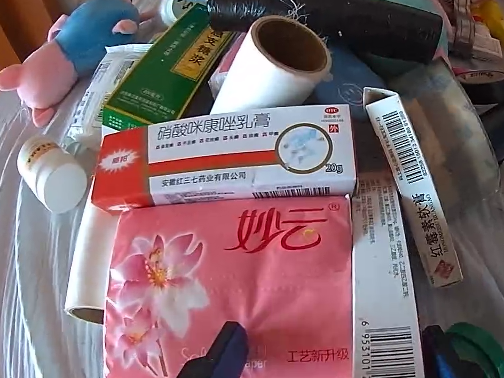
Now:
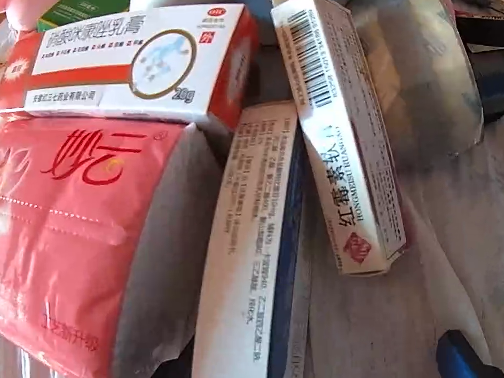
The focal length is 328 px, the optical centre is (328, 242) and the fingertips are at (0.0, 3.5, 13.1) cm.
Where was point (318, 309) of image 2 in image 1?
[427, 309]
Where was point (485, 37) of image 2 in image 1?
[479, 96]
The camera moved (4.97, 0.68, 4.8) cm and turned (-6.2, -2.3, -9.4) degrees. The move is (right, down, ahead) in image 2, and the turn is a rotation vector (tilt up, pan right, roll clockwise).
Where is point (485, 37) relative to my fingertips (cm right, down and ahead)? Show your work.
Match in image 1: (479, 96)
Lens distortion: noticeable, but triangulation still works here
Without the rotation = (479, 96) rotated by (6.2, 2.3, 9.4) degrees = (531, 78)
Disparity in x = 531 - 485 = 46 px
Pixels from centre = 531 - 328 = 203 px
Depth = (focal length × move right - pixels from centre × move ahead) / disparity = (328 × 4.97 - 203 × 4.8) / 46 = (1630.16 - 974.4) / 46 = 655.76 / 46 = 14.3 cm
Right of the camera ≈ 8.8 cm
Down from the camera ≈ -11.6 cm
Offset = (right, down, depth) - fingertips = (8.8, -11.6, 14.3) - (0.0, 3.5, 13.1) = (8.8, -15.1, 1.2) cm
If I closed now, would that point be between the fingertips? no
